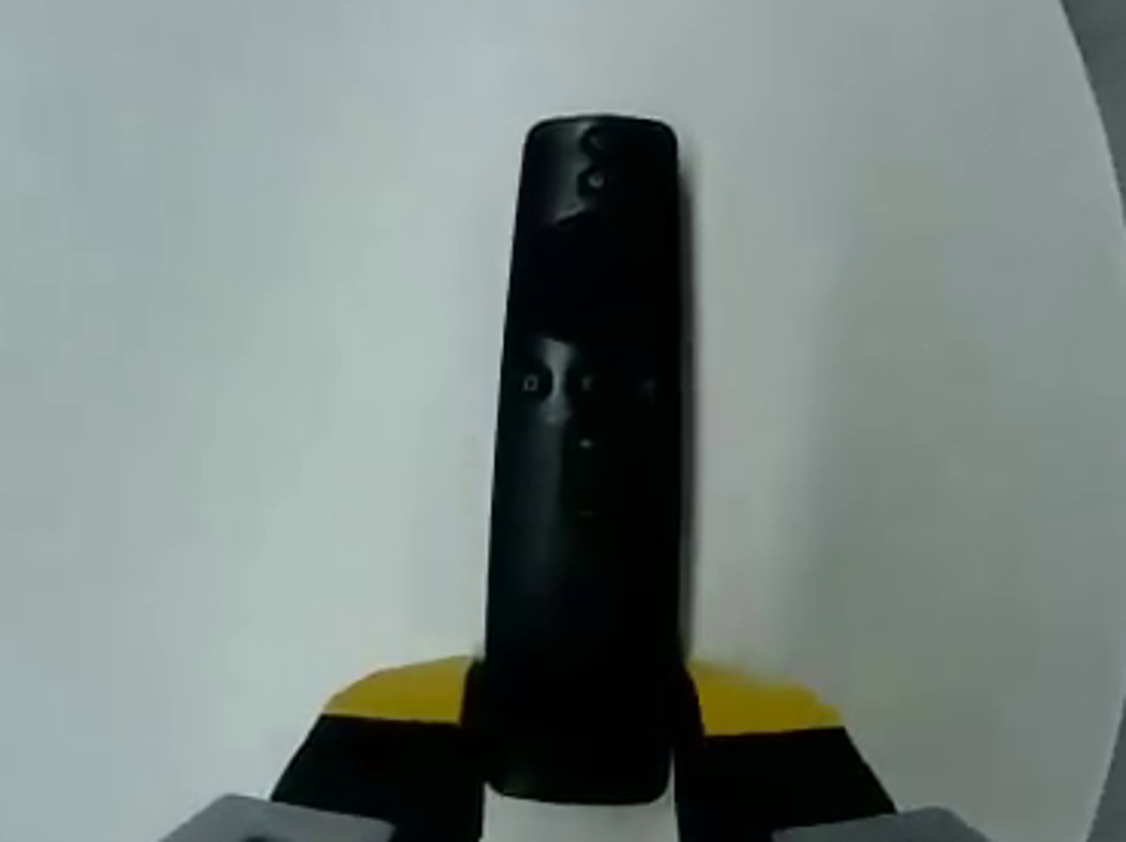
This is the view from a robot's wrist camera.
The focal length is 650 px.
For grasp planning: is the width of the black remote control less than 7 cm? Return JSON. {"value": true}
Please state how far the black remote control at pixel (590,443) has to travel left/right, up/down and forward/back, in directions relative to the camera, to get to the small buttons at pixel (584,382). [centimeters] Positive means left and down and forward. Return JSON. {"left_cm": 0, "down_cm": -1, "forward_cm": 0}
